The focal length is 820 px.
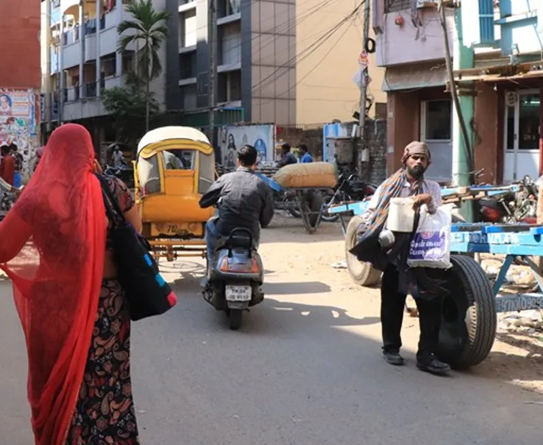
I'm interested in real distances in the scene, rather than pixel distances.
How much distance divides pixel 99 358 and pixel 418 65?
65.8 ft

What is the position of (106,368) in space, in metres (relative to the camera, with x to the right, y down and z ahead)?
(-0.76, 0.67, 3.81)

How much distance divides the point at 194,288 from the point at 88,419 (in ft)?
22.0

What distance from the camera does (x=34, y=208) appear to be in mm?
3665

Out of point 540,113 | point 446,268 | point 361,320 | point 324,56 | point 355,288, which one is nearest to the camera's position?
point 446,268

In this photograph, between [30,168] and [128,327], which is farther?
[30,168]

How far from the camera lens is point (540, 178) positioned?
1192 cm

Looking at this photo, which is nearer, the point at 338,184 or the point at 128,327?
the point at 128,327

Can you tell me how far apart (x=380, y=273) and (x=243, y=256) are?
282 cm

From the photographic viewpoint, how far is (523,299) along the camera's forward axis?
20.9 feet

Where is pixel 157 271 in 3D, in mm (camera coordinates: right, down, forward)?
(-544, 232, 3929)

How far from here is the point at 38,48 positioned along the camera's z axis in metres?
24.1

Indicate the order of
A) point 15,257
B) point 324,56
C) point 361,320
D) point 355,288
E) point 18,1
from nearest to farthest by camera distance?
point 15,257
point 361,320
point 355,288
point 18,1
point 324,56

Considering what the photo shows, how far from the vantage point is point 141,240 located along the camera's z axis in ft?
12.7

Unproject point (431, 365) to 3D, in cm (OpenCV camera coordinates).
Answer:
(128, 113, 655)

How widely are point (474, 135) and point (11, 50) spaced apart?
16.1 m

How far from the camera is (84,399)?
12.3 feet

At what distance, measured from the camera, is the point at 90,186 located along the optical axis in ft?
12.3

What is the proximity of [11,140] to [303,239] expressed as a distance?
446 inches

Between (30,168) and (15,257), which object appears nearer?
(15,257)

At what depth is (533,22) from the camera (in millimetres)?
11129

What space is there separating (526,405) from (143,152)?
636 centimetres

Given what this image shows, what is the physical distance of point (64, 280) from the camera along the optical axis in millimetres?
3712
